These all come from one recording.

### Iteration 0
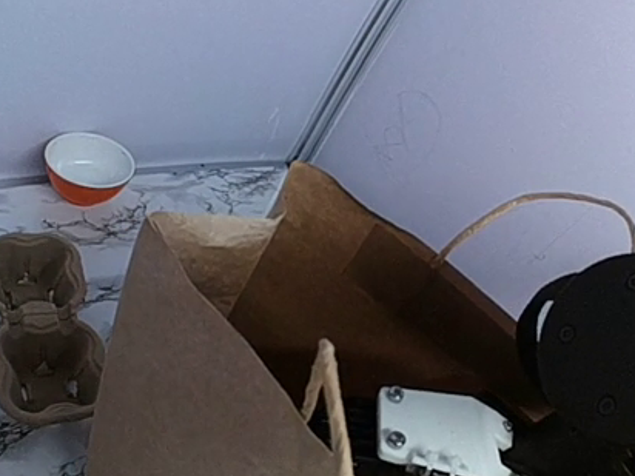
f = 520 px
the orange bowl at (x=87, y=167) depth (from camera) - 63.6 cm
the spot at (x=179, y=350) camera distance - 19.8 cm
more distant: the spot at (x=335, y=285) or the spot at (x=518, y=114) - the spot at (x=518, y=114)

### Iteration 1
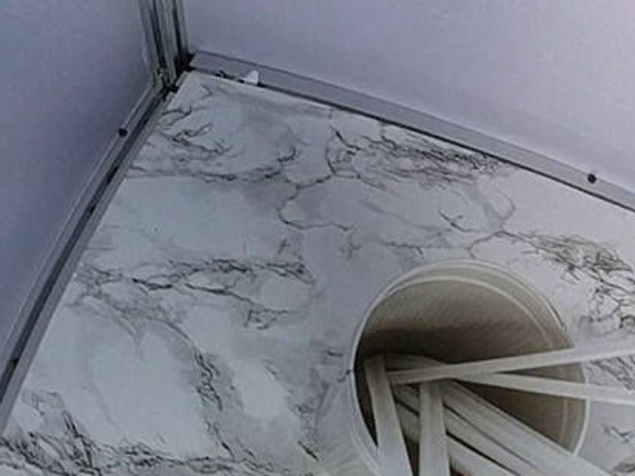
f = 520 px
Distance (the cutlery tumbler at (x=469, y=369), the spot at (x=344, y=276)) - 14.9 cm
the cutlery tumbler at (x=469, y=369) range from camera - 24.4 cm
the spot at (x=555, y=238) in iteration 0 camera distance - 69.4 cm
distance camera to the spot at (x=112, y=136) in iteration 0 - 68.4 cm
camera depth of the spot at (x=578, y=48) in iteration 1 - 35.8 cm
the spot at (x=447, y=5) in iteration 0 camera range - 75.8 cm
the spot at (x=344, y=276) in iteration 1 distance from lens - 37.8 cm
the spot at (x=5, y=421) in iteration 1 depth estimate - 30.8 cm
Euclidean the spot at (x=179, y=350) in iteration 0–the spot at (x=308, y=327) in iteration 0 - 8.9 cm
